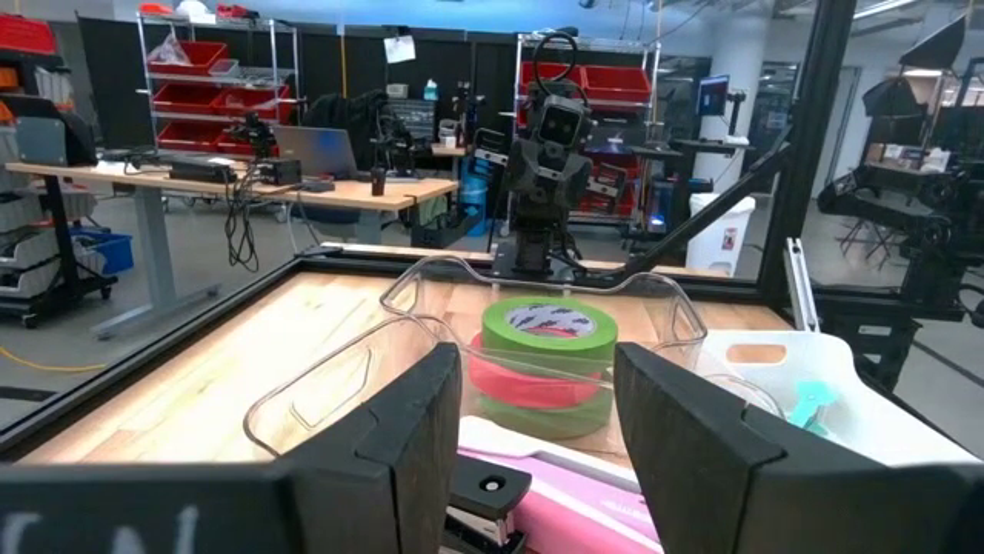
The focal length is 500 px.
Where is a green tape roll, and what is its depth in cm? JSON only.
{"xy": [531, 314], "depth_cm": 48.5}
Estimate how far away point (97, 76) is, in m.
4.507
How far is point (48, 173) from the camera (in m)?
2.078
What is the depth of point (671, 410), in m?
0.077
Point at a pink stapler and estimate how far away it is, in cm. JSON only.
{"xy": [581, 514], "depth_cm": 29.0}
